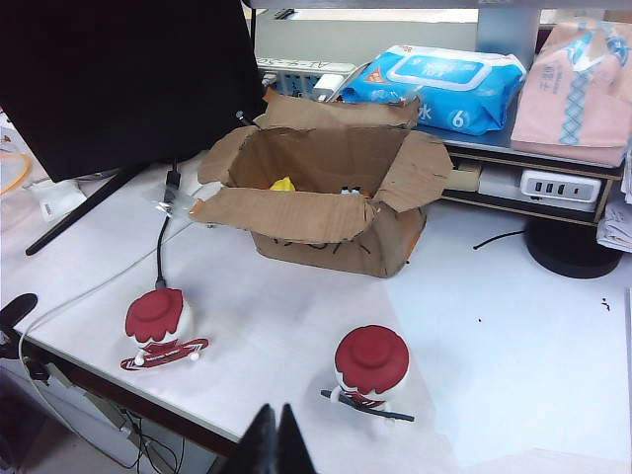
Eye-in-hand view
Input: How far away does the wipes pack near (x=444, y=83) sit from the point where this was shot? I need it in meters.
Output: Roughly 0.526 m.
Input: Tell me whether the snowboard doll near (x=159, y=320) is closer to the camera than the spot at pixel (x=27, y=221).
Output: Yep.
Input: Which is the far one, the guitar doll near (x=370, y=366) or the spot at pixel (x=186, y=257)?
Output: The spot at pixel (x=186, y=257).
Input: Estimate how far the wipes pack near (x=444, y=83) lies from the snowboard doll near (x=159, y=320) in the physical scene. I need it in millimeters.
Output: Roughly 410 mm.
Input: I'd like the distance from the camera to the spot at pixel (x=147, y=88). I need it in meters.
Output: Roughly 0.644 m.
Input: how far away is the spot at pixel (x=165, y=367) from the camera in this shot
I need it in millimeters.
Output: Roughly 488 mm.
